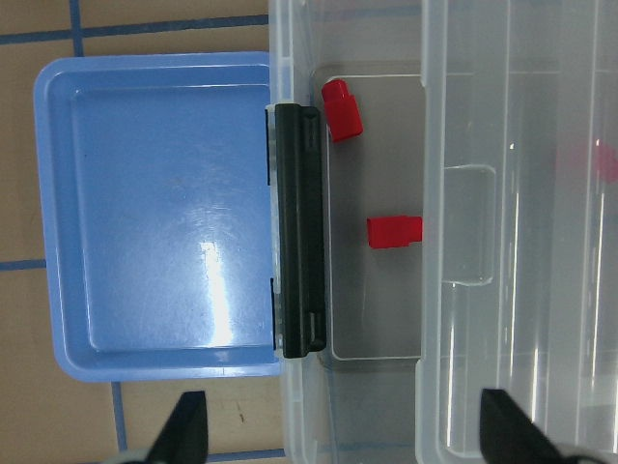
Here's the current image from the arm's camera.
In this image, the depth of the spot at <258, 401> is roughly 49.7 cm.
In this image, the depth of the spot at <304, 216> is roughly 31.3 cm.
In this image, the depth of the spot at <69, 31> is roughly 46.3 cm.
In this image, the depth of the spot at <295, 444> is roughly 32.9 cm.
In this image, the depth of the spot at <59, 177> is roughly 45.6 cm.
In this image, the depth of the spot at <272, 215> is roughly 31.6 cm.
